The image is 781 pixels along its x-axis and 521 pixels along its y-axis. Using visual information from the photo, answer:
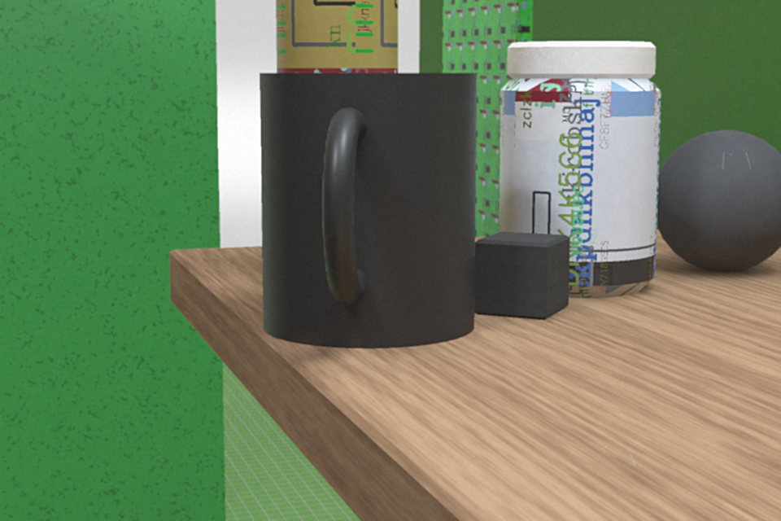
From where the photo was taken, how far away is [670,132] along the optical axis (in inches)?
161.67

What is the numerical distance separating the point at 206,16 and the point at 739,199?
1.540 meters

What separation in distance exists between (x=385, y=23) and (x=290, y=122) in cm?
12.1

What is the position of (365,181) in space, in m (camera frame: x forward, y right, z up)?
(0.429, -0.008, 0.026)

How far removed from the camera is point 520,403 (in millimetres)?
366

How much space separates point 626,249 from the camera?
0.531 metres

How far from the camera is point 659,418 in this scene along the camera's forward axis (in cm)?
35.0

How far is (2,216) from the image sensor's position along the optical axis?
1947mm

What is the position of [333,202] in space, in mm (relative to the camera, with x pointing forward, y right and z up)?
(394, -18, 18)

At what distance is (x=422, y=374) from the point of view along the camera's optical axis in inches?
15.79

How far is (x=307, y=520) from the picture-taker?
7.290ft

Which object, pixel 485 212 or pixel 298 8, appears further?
pixel 485 212

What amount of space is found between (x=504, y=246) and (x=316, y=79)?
4.22 inches

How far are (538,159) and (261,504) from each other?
73.42 inches

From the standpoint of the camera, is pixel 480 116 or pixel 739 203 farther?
pixel 480 116

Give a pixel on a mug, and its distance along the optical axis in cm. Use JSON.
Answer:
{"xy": [390, 207], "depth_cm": 43.1}

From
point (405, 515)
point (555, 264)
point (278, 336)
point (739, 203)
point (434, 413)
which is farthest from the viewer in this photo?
point (739, 203)

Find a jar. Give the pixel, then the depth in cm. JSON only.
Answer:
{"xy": [584, 157], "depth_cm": 52.1}

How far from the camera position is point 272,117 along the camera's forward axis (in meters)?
0.444
